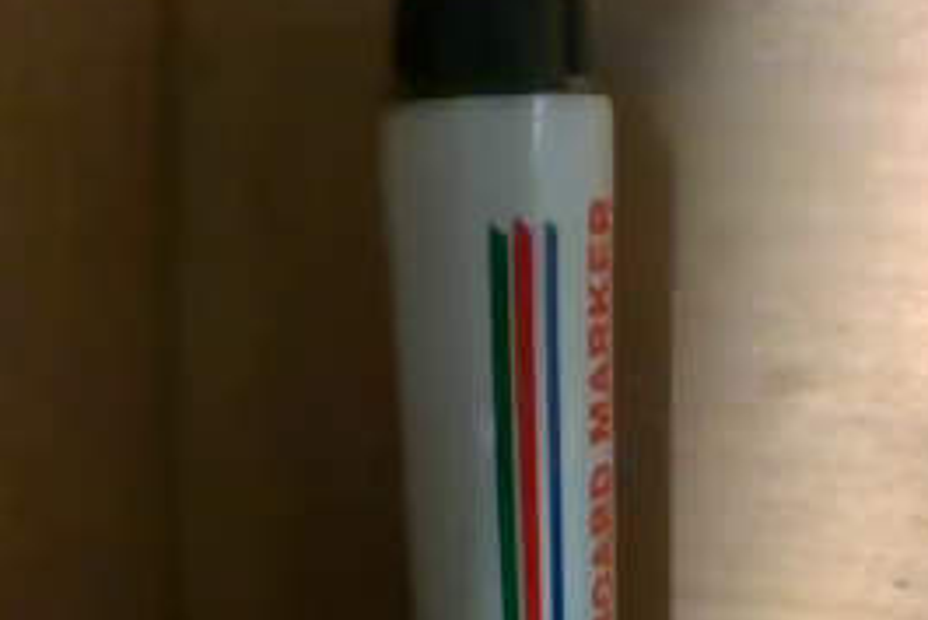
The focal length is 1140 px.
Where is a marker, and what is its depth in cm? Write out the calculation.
Pixel: (502, 127)
Opposite edges: (413, 532), (616, 529)
Size in the image = sqrt((616 - 413)^2 + (532 - 529)^2) = 203 px
Real size ≈ 1.4 cm
Depth = focal length * real size / size in the image = 1140 * 1.4 / 203 = 7.9 cm
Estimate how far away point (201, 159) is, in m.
0.091
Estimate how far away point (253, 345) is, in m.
0.094
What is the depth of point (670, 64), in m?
0.085
